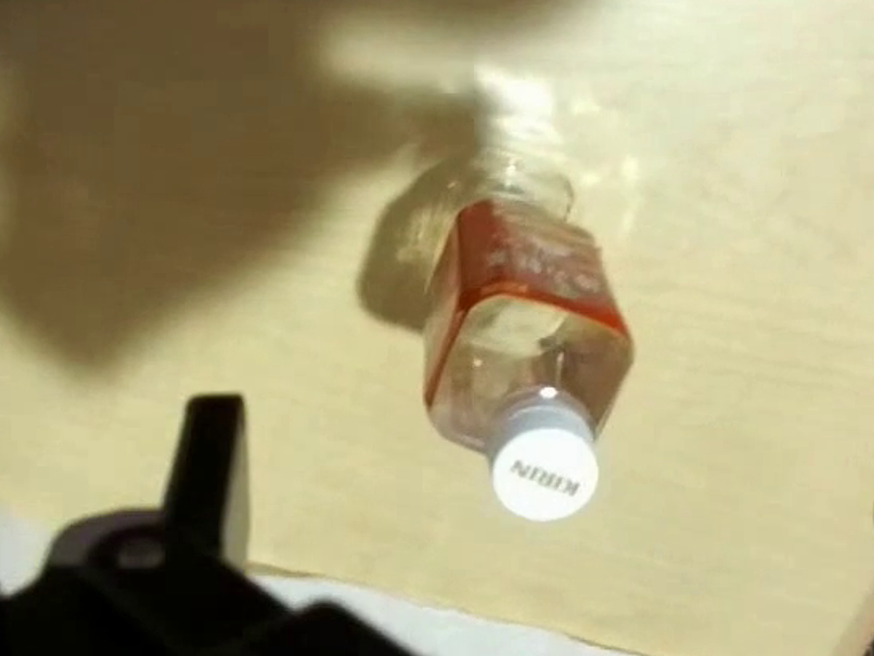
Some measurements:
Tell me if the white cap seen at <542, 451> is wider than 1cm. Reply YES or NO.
YES
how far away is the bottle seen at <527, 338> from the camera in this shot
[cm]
37.4cm
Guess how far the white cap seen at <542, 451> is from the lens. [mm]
333mm
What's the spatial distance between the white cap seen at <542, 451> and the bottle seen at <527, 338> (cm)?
5.2cm
